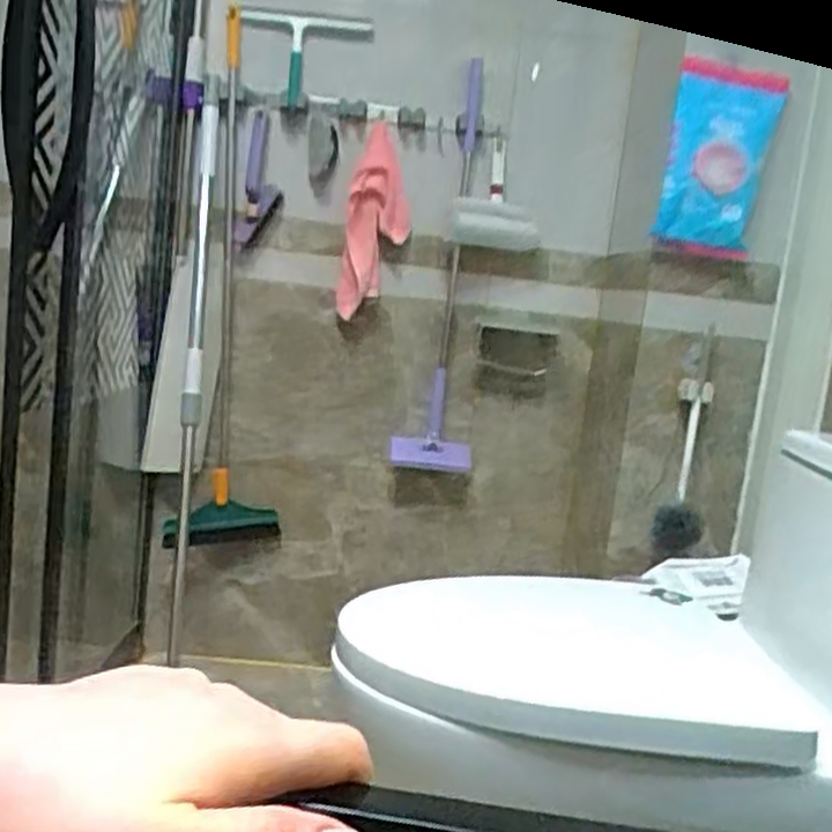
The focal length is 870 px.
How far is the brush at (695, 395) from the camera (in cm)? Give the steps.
Edge pixels: (708, 329), (691, 554)
Physical size across the view ~ 35.5 cm
Size in pixels = sqrt((708 - 691)**2 + (554 - 329)**2) = 226 px
Depth = focal length * physical size / size in pixels = 870 * 35.5 / 226 = 136.7 cm
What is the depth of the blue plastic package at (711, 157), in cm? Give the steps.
Edge pixels: (737, 65), (694, 252)
Physical size across the view ~ 27.8 cm
Size in pixels = sqrt((737 - 694)**2 + (252 - 65)**2) = 192 px
Depth = focal length * physical size / size in pixels = 870 * 27.8 / 192 = 126.0 cm
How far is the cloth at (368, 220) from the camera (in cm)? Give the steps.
Edge pixels: (378, 120), (352, 318)
Physical size across the view ~ 34.7 cm
Size in pixels = sqrt((378 - 352)**2 + (318 - 120)**2) = 200 px
Depth = focal length * physical size / size in pixels = 870 * 34.7 / 200 = 150.9 cm
